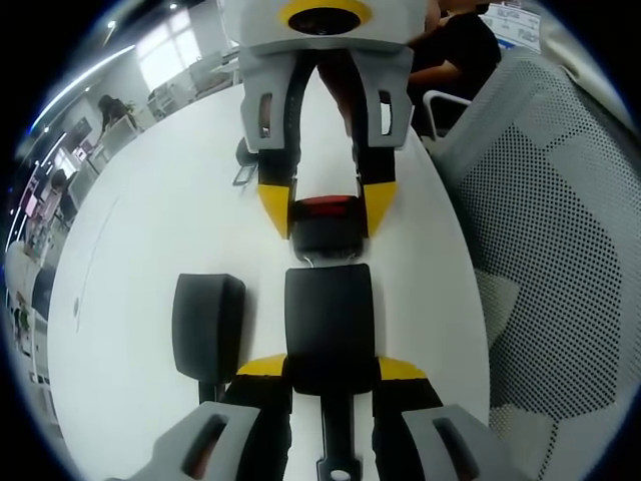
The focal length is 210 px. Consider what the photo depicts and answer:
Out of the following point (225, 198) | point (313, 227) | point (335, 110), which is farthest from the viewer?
point (335, 110)

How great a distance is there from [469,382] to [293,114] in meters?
0.211

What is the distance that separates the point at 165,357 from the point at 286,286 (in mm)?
140

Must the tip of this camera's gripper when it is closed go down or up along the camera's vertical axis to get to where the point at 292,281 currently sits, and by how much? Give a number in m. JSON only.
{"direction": "up", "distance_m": 0.045}

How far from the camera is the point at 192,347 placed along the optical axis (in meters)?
0.107

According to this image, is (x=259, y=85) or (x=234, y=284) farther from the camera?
(x=234, y=284)

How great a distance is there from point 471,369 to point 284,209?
0.172 m

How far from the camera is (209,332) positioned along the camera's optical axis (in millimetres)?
111

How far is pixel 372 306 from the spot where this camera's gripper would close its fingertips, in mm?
38

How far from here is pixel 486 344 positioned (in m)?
0.114

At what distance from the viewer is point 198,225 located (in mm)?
187

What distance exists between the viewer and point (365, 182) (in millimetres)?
123

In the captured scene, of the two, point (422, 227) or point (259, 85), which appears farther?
point (422, 227)

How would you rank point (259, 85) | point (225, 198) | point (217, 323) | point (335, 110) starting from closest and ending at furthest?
point (259, 85)
point (217, 323)
point (225, 198)
point (335, 110)

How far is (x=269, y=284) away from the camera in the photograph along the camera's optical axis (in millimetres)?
152

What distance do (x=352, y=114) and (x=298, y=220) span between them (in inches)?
3.17

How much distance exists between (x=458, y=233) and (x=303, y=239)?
0.128 meters

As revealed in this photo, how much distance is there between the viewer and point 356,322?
103 mm

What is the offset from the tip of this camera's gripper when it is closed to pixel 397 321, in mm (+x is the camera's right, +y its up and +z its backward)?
(41, 15, -17)

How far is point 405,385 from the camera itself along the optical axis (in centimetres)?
7.3

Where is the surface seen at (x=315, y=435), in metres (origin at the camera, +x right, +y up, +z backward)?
(-0.009, -0.116, -0.101)

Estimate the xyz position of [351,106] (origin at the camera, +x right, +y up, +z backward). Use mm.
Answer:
(13, 94, -110)

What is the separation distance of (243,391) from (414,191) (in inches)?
7.71

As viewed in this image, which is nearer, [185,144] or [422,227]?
[422,227]

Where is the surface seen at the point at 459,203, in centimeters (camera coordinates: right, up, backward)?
(14.1, 5.6, -19.6)

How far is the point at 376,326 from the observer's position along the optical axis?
0.132 metres

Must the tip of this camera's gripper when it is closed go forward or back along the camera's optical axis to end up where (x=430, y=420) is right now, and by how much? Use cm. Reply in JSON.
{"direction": "back", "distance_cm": 6.8}
